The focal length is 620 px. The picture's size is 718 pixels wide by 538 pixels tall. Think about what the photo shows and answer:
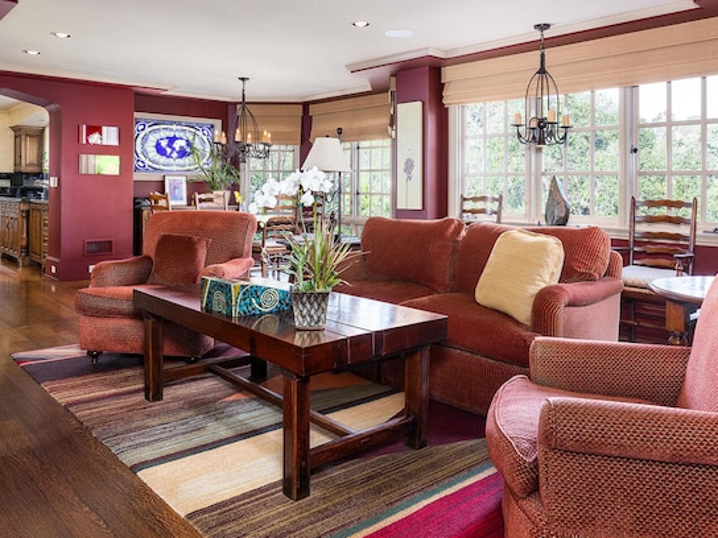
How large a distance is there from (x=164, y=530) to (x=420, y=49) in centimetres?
489

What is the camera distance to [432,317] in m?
2.53

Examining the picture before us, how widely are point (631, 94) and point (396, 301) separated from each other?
9.76 feet

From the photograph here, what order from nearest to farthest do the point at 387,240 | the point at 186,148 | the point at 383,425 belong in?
1. the point at 383,425
2. the point at 387,240
3. the point at 186,148

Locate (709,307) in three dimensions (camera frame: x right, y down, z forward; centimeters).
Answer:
(101, 11, 178)

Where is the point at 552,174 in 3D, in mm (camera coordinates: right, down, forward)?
(1761, -859, 5642)

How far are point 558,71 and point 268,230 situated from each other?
10.4ft

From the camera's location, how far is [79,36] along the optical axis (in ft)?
17.8

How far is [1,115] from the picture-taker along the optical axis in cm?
1082

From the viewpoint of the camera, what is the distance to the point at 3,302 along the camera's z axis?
19.4 feet

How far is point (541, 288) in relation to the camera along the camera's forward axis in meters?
2.89

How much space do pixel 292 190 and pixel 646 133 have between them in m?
3.76

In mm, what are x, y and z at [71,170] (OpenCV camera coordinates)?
(-3416, -1170, 7410)

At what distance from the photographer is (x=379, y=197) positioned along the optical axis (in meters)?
7.90

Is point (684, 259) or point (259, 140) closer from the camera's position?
point (684, 259)

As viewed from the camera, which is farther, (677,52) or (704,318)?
(677,52)

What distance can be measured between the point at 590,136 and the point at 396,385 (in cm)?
320

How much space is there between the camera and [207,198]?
825 cm

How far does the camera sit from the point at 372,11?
15.1 ft

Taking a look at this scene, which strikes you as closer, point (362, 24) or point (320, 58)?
point (362, 24)

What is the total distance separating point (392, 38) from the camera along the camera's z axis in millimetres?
5375

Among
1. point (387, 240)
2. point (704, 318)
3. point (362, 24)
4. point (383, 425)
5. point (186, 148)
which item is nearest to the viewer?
point (704, 318)

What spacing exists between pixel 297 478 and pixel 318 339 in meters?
0.47
